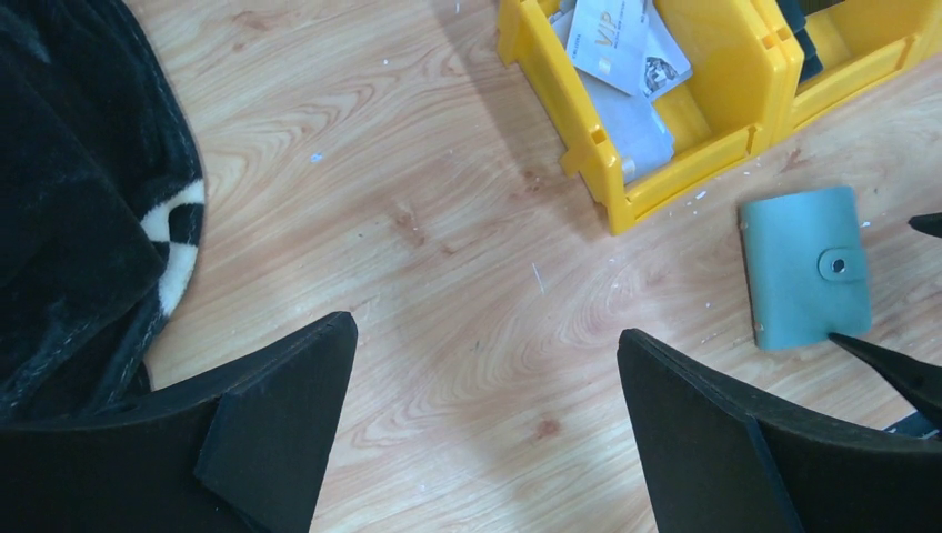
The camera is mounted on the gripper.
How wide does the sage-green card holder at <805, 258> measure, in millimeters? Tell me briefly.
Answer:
It measures about 77 mm.
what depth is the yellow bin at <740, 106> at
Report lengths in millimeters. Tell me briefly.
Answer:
302 mm, roughly.
